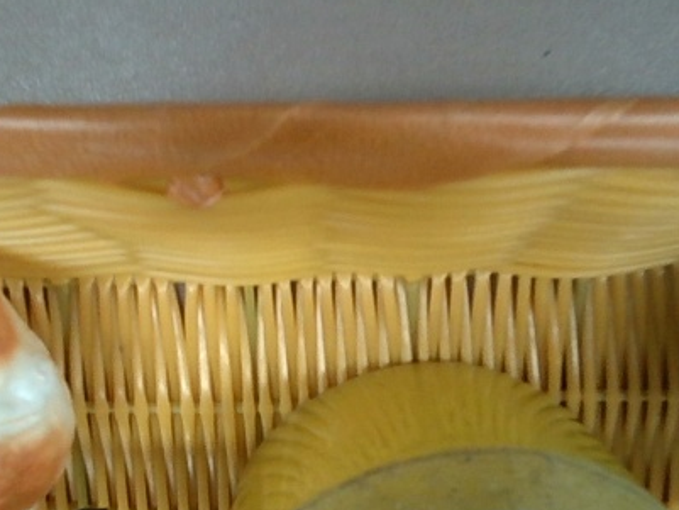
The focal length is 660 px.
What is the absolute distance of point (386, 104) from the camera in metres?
0.103

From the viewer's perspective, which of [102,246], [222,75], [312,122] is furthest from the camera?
[222,75]

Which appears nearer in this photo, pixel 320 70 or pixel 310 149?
pixel 310 149

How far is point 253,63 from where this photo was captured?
159 millimetres

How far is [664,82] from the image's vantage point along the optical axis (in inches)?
6.57

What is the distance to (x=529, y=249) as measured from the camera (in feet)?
0.492

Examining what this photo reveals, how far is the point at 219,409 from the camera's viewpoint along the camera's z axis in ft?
0.559

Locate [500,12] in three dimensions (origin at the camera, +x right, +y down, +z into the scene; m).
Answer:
(0.038, -0.057, 0.162)

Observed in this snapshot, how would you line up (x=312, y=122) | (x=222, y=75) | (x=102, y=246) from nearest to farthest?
(x=312, y=122) → (x=102, y=246) → (x=222, y=75)

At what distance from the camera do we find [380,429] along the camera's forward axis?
135mm

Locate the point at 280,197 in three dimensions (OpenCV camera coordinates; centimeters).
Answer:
(-1.0, -1.0, 11.5)

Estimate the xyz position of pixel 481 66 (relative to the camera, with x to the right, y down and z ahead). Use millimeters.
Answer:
(34, -45, 163)

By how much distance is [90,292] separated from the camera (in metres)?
0.161

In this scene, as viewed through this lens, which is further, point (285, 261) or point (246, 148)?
point (285, 261)

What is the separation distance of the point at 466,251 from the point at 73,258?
8.8 cm

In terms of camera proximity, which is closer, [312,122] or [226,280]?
[312,122]

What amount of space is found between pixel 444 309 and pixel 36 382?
9.8 centimetres

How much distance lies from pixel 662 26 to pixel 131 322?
148 mm

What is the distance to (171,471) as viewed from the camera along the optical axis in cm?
17.2

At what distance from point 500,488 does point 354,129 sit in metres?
0.071

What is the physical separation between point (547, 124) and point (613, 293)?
3.26 inches

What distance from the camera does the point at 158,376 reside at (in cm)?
16.6

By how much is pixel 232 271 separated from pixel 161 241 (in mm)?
24
